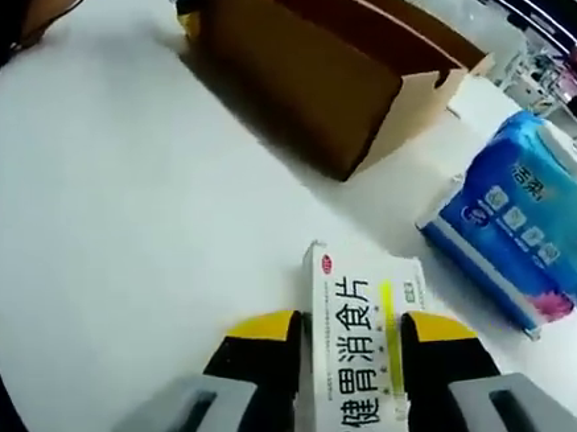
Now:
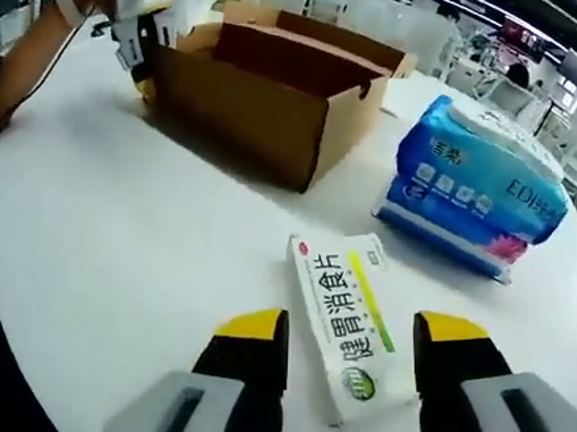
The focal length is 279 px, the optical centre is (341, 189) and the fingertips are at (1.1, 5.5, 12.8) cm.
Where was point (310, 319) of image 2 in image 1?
[315, 362]
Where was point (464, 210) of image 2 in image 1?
[523, 253]
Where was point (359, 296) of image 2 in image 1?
[382, 343]
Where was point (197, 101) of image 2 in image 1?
[245, 47]
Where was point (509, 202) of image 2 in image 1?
[576, 259]
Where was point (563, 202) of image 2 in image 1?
out of view
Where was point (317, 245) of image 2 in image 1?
[344, 262]
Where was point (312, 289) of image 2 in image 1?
[325, 324]
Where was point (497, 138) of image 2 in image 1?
out of view
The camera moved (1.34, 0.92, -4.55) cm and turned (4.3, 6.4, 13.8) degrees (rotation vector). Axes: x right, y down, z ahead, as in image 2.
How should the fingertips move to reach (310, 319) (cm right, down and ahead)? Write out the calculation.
In image 1: (315, 362)
Lens distortion: too large to triangulate
Estimated depth: about 13.5 cm
Right of the camera: about -1.6 cm
Down from the camera: about 6.9 cm
From the fingertips = (right, down, depth) - fingertips = (-1.6, 6.9, 13.5) - (1.1, 5.5, 12.8) = (-2.7, 1.4, 0.7) cm
Between the fingers? maybe
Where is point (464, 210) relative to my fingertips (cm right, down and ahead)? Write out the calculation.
In image 1: (523, 253)
Lens distortion: too large to triangulate
Estimated depth: about 20.8 cm
Right of the camera: about 9.8 cm
Down from the camera: about 1.7 cm
From the fingertips = (right, down, depth) - fingertips = (9.8, 1.7, 20.8) - (1.1, 5.5, 12.8) = (8.7, -3.8, 8.0) cm
Between the fingers? no
